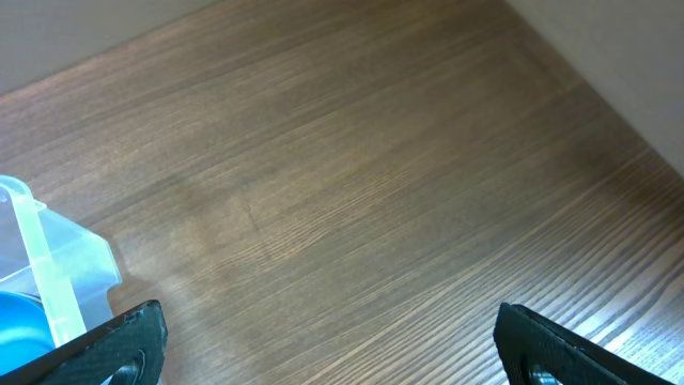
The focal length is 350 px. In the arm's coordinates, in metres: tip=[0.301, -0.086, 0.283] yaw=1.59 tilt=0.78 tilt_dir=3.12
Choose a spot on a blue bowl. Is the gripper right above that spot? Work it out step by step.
Blue bowl: at (27, 342)
Going straight down, the gripper lands at: (328, 317)
Error right in the picture ≈ -0.285 m
Error up in the picture ≈ -0.025 m
Picture right, in the arm's axes = (cos(yaw), sin(yaw)) = (cos(1.59), sin(1.59)) = (-0.019, 1.000)
Picture up, in the arm's axes = (-sin(yaw), cos(yaw)) = (-1.000, -0.019)
Move = error right * picture right + error up * picture up = -0.285 * (-0.019, 1.000) + (-0.025) * (-1.000, -0.019) = (0.030, -0.285) m
Goal = tip + move = (0.301, -0.086) + (0.030, -0.285) = (0.331, -0.371) m
Distance to move = sqrt(0.030^2 + (-0.285)^2) = 0.287 m
Lined up (within 0.02 m)? 0.287 >= 0.02, so no
